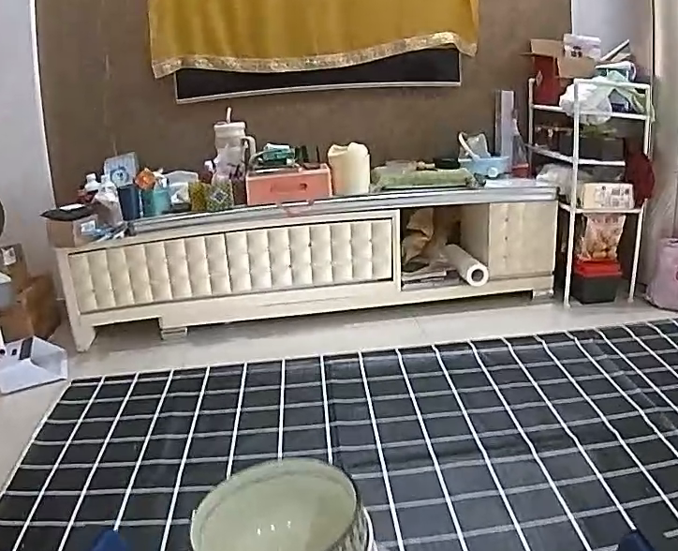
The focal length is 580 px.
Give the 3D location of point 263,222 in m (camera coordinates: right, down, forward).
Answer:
(-0.225, -0.160, 1.707)

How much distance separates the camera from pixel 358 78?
1887 millimetres

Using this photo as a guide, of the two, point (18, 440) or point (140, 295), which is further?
point (140, 295)

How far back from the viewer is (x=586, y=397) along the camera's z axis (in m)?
0.58

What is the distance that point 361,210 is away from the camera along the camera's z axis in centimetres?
174.8

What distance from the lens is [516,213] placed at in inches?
72.28

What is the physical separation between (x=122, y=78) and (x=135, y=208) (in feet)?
1.76

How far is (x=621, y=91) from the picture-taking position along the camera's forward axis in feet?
5.51

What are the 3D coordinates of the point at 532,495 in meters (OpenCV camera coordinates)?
(0.165, 0.184, 0.442)

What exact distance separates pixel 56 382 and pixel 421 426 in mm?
1360

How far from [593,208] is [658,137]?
0.40m

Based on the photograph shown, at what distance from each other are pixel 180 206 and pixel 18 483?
1.31m

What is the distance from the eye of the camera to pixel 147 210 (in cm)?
168.8

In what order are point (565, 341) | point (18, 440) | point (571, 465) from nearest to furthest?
point (571, 465) < point (565, 341) < point (18, 440)

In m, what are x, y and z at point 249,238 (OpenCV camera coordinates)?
(-0.270, -0.115, 1.727)

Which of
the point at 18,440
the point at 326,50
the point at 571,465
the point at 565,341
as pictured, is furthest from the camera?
the point at 326,50

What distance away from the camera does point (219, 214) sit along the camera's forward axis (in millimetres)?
1682

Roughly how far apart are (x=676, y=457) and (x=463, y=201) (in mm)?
1370

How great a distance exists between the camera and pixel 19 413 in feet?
4.51

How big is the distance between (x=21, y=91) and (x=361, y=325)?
1482 mm

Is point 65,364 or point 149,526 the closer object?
point 149,526

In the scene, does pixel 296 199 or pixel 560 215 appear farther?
pixel 560 215

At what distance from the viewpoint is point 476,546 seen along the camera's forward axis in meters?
0.39
